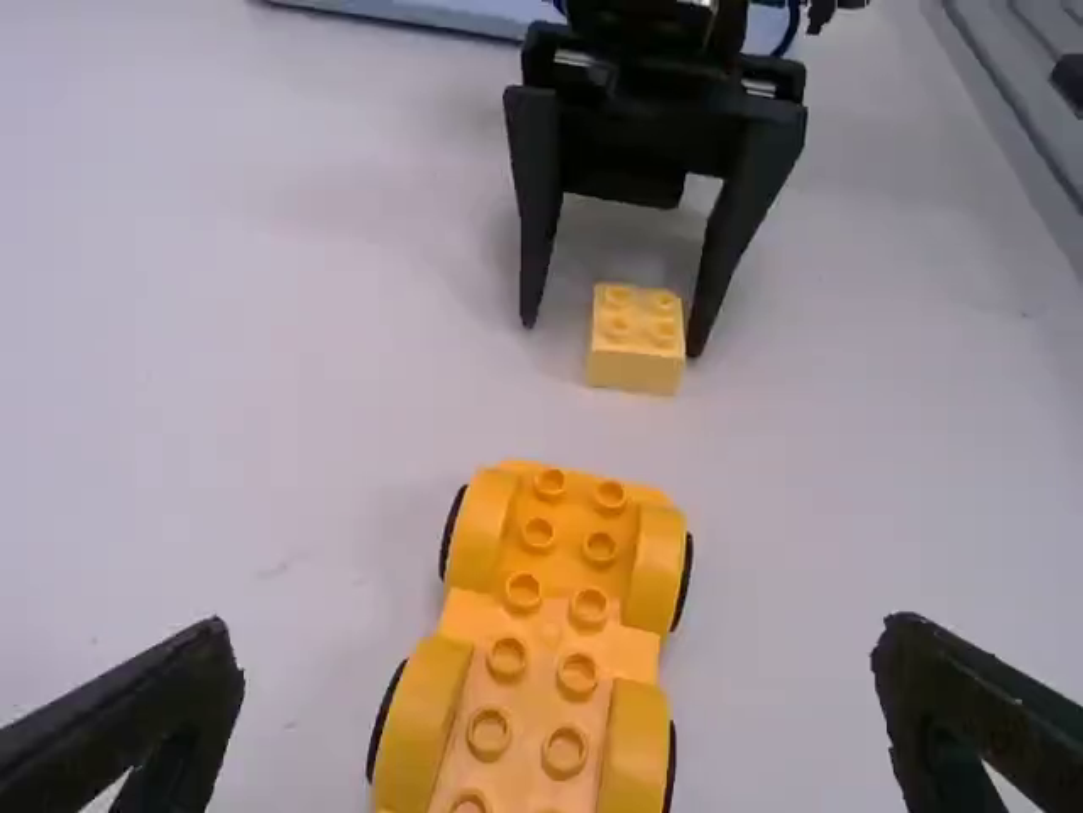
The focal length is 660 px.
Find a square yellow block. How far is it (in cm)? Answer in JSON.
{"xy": [637, 326], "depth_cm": 22.9}
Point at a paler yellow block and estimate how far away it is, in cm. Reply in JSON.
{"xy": [528, 710], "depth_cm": 13.9}
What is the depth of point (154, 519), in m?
0.19
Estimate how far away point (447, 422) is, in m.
0.22
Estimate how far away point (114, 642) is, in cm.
16.2
